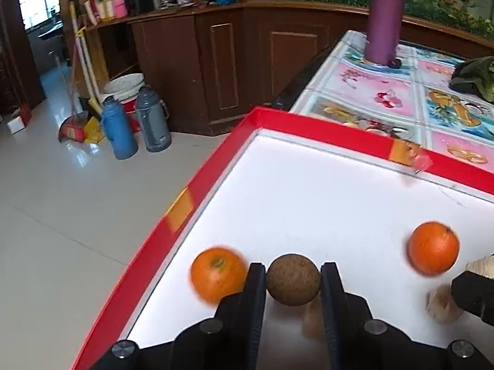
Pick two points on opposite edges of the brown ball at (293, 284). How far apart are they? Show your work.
True size ≈ 2.1 cm
Opposite edges: (293, 254), (293, 306)
Apparent size = 306 − 254 = 52 px
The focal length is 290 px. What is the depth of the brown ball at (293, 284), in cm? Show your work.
Depth = focal length × true size ÷ apparent size = 290 × 2.1 ÷ 52 = 11.7 cm
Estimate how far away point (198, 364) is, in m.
0.061
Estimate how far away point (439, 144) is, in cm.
28.6
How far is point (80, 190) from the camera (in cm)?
124.0
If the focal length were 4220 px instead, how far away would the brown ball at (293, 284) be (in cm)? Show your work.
Depth = focal length × true size ÷ apparent size = 4220 × 2.1 ÷ 52 = 170.4 cm
